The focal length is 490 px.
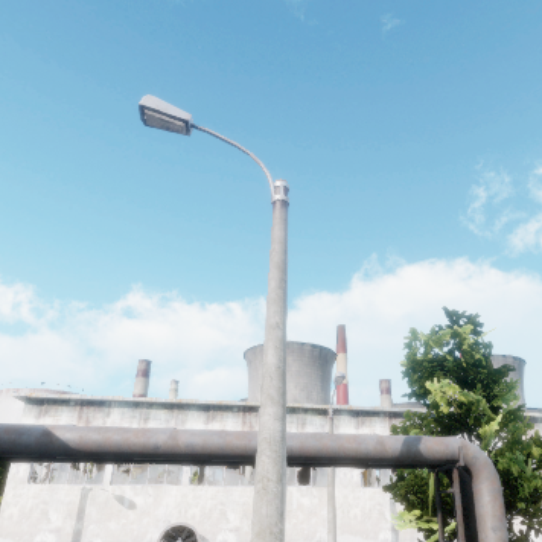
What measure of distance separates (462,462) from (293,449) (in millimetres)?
3483

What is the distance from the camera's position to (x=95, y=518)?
25.3 metres

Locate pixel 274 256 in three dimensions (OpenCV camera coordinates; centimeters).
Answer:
(10, -15, 763)

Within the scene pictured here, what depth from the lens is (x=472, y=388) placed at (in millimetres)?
12098

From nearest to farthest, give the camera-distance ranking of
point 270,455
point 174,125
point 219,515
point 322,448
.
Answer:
1. point 270,455
2. point 174,125
3. point 322,448
4. point 219,515

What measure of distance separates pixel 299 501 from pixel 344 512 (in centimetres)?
270

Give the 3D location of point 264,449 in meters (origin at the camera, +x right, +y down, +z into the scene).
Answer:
(-0.06, 2.39, 6.23)

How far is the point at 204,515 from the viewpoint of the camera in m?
25.7

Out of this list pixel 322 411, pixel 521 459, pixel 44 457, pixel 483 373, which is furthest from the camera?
pixel 322 411

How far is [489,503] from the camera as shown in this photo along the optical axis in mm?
9020

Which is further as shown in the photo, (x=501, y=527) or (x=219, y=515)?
(x=219, y=515)

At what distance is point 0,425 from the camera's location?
9.16m

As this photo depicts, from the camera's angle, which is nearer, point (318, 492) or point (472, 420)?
point (472, 420)

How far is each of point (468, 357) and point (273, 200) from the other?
795cm

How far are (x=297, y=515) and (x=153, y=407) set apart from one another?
1026 centimetres

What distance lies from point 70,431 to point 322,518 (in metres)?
21.2

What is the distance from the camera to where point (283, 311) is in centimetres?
721

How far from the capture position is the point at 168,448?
9.09 meters

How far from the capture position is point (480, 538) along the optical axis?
29.3 feet

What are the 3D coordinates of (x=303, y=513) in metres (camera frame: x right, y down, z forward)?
(1.91, 13.81, 26.03)

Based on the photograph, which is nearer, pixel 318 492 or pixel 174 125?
pixel 174 125

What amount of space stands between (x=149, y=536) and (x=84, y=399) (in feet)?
27.2

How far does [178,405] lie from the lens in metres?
28.3
